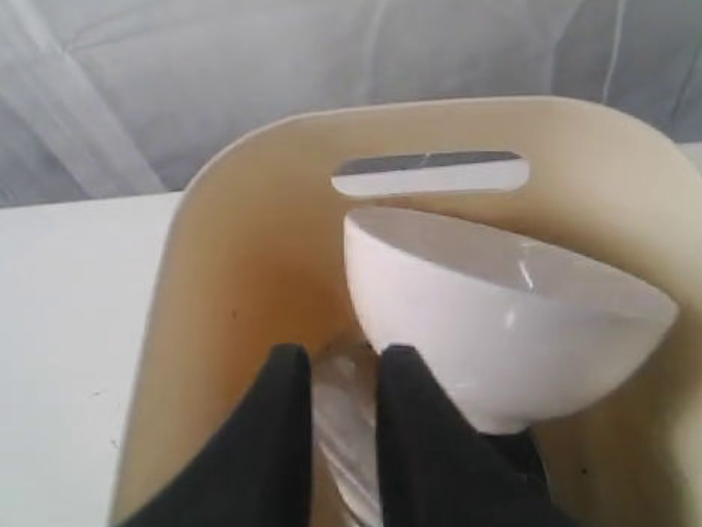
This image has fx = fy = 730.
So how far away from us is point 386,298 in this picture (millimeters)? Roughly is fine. 249 mm.
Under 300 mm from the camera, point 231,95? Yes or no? No.
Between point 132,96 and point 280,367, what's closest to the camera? Point 280,367.
